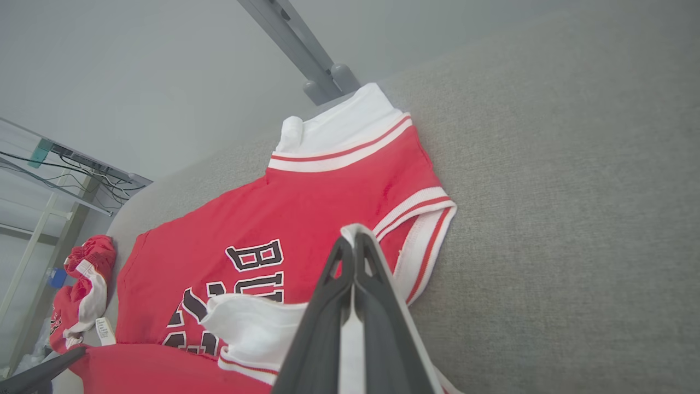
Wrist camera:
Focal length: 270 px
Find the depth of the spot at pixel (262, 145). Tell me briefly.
Around 33.8 centimetres.

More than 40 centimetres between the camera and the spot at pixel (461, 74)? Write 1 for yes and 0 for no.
0

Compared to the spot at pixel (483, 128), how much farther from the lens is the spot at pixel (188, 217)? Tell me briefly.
It's 17.0 centimetres farther away.

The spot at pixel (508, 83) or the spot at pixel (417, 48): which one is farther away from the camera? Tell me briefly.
The spot at pixel (417, 48).

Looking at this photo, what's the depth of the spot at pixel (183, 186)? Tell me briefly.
Maybe 42.0 centimetres.

